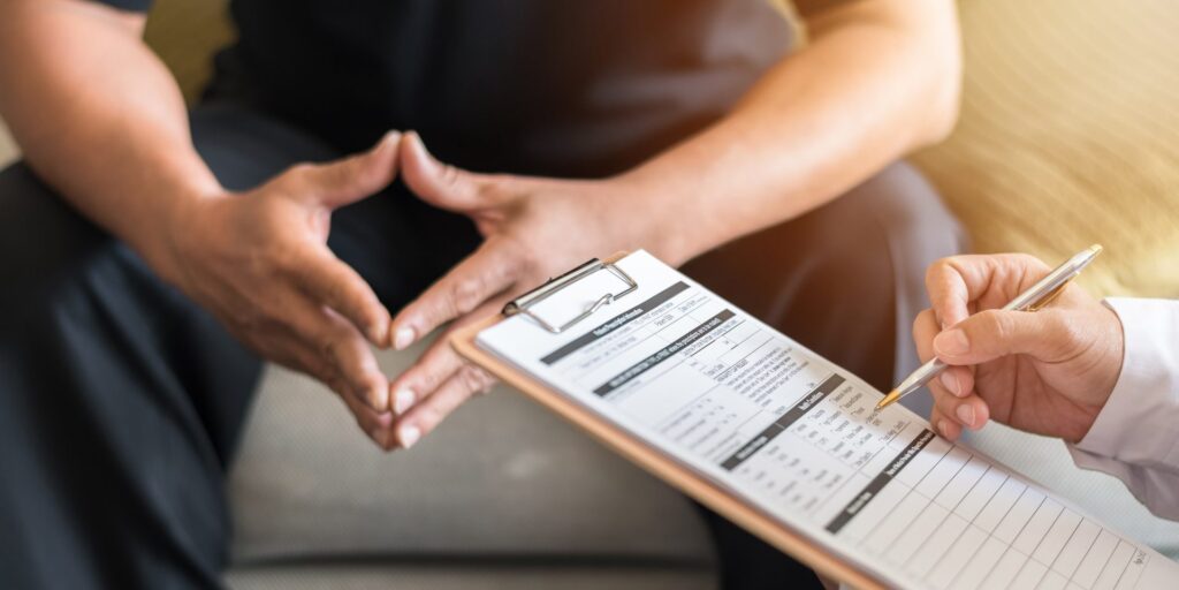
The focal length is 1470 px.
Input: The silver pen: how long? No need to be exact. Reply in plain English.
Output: I'd say 0.14 meters.
